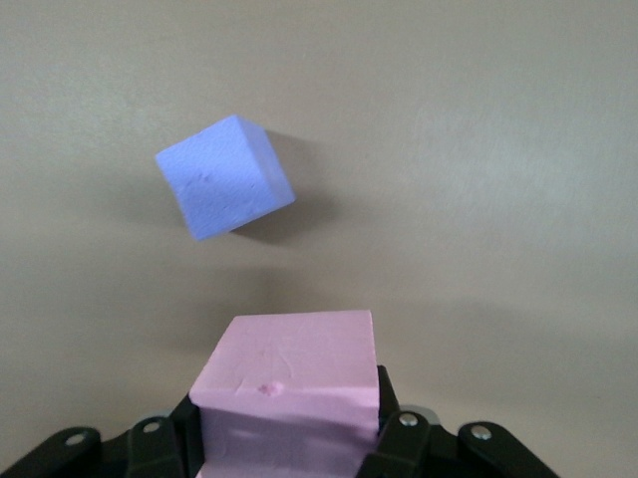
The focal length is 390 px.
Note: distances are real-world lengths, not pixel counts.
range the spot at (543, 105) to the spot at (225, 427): 10.5 in
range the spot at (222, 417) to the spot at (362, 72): 9.1 in
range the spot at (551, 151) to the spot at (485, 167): 1.7 in
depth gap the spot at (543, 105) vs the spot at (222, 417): 5.2 in
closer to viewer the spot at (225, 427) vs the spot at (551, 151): the spot at (225, 427)
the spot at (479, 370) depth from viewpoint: 11.2 in
